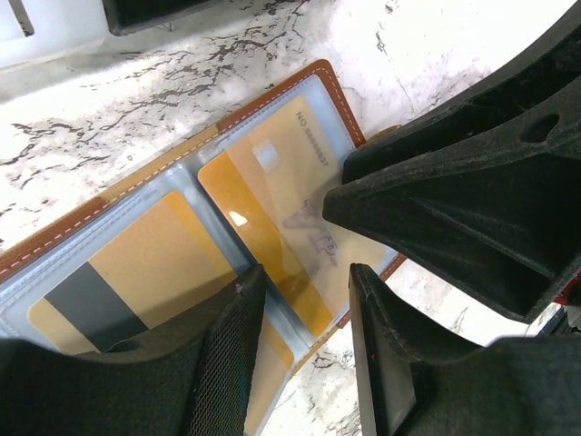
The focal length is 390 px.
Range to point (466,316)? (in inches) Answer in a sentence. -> The camera is separated from point (466,316) by 9.6 in.
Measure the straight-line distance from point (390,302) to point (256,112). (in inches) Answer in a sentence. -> The distance from point (390,302) to point (256,112) is 3.4 in.
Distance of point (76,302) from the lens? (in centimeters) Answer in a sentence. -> The camera is separated from point (76,302) by 11.5 cm.
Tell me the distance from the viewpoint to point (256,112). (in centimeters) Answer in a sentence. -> The z-distance from the camera to point (256,112) is 14.7 cm.
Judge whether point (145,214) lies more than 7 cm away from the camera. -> yes
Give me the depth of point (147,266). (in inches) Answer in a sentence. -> Point (147,266) is at a depth of 4.9 in.
